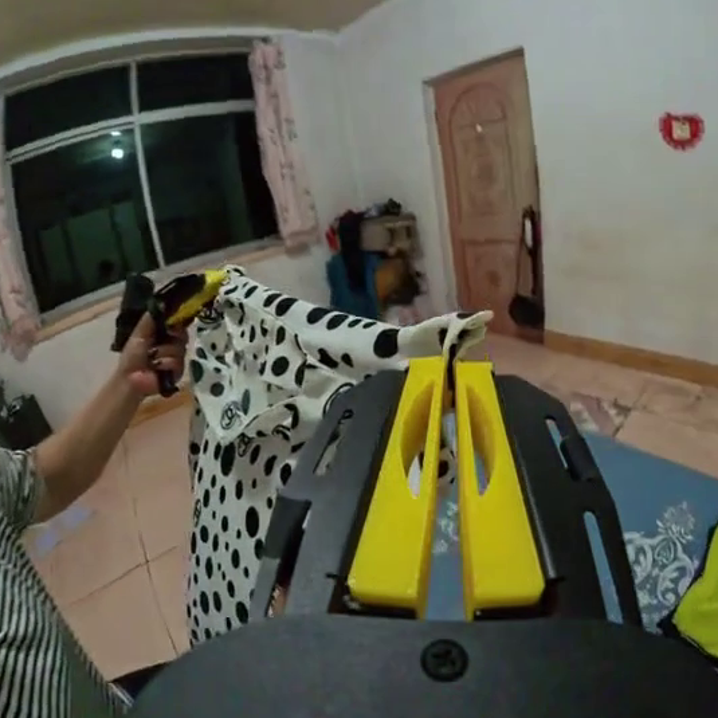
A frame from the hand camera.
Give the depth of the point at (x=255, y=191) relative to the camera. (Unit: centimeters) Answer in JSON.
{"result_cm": 367.2}
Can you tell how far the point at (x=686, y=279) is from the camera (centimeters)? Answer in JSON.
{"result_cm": 167.8}
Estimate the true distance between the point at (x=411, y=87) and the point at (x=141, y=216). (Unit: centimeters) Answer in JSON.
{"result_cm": 273.4}
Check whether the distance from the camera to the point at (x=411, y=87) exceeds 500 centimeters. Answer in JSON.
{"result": false}
